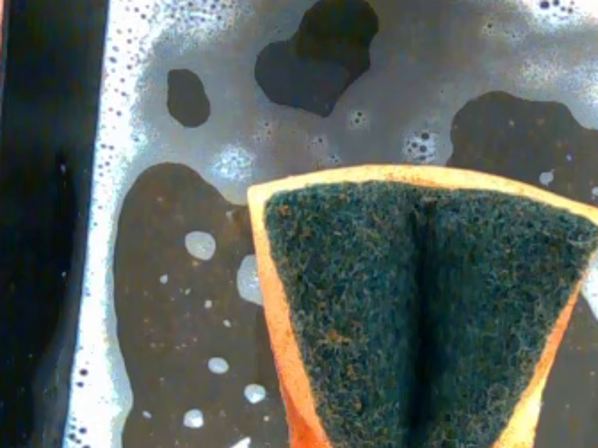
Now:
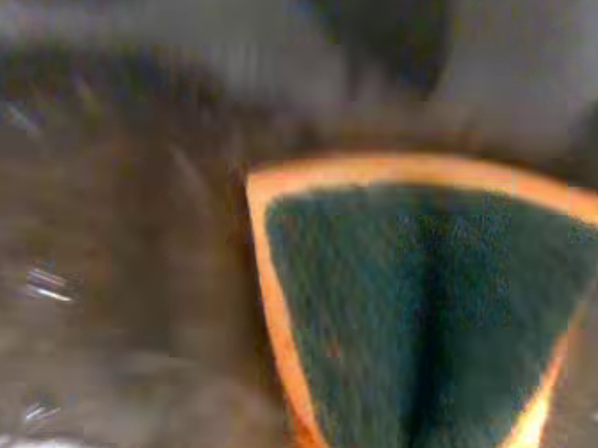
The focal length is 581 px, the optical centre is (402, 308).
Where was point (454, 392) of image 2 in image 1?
moved
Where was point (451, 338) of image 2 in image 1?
moved
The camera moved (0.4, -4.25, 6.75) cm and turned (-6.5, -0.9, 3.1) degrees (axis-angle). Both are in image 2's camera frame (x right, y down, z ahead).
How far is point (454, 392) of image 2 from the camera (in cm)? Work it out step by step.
Same point in image 1: it moved, so can't triangulate
Depth ≈ 8.4 cm
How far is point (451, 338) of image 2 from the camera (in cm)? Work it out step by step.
Same point in image 1: it moved, so can't triangulate
Depth ≈ 8.4 cm
